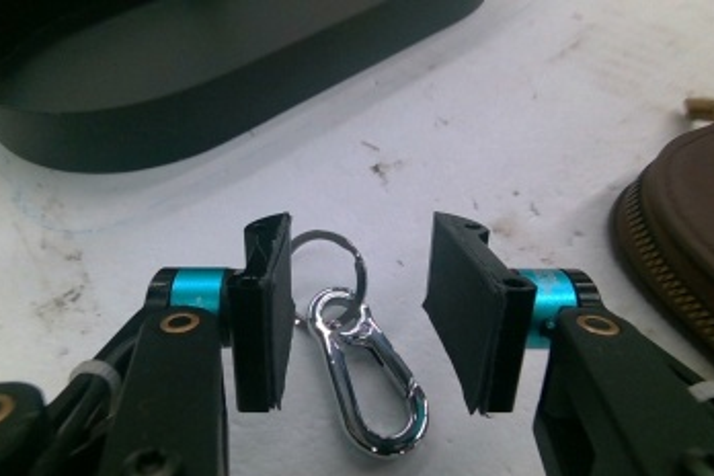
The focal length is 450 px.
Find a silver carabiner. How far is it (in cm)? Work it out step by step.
Location: (360, 333)
Edge pixels: (341, 288), (400, 454)
Size in pixels = √((400 - 341)² + (454 - 288)²) = 176 px
True size ≈ 4.8 cm
Distance = focal length × true size / size in pixels = 450 × 4.8 / 176 = 12.3 cm
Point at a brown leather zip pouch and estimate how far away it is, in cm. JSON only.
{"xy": [686, 210], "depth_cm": 12.9}
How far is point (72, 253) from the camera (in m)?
0.155
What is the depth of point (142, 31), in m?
0.242
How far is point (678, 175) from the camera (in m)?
0.136
